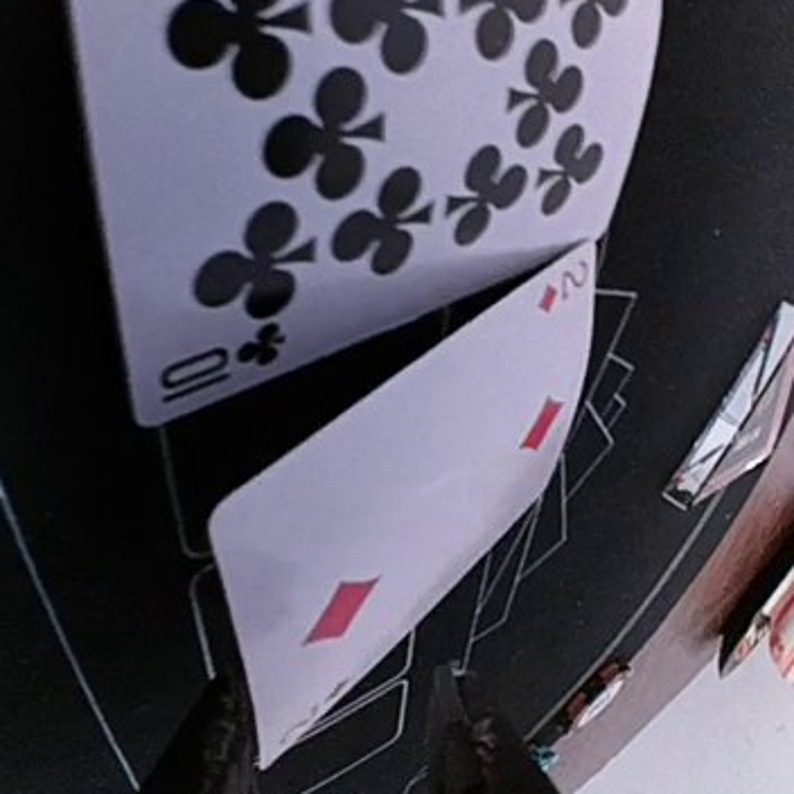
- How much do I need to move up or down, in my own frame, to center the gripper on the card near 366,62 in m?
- Around 0.08 metres up, I think.
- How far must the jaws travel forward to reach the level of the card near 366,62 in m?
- 0.02 metres from the fingertips.
